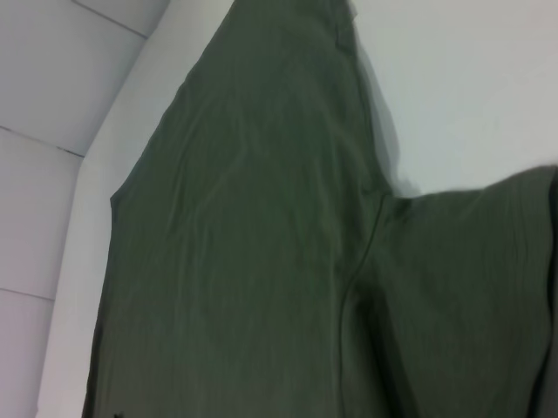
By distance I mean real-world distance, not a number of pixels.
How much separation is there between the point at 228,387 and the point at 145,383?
170mm

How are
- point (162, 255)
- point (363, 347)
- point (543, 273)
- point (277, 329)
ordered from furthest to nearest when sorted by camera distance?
point (162, 255)
point (277, 329)
point (363, 347)
point (543, 273)

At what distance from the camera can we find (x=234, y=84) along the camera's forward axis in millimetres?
560

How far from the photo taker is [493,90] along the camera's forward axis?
0.847ft

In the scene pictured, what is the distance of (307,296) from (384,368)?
82 millimetres

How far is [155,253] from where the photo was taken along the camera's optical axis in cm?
60.7

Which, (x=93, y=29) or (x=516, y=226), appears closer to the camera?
(x=516, y=226)

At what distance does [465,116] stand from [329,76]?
0.480 ft

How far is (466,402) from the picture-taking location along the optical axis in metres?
0.215

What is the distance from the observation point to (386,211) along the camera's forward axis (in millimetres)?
288

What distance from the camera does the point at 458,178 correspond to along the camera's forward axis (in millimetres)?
259

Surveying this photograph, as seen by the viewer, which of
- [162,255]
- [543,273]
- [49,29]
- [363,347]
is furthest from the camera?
[49,29]

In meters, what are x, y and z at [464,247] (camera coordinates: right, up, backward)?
(0.081, -0.016, -0.237)

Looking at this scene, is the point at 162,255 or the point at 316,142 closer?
the point at 316,142

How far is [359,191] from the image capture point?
0.314 metres

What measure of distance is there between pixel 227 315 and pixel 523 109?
0.853ft

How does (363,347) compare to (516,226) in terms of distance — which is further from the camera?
(363,347)

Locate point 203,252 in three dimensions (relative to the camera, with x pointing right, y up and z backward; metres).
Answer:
(-0.074, -0.038, -0.488)

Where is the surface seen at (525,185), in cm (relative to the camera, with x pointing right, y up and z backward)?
(10.0, 1.1, -22.1)

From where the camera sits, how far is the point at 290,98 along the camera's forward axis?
0.435 metres

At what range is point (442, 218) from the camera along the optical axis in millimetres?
255

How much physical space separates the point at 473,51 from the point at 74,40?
0.932m

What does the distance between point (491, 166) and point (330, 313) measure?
0.119 meters
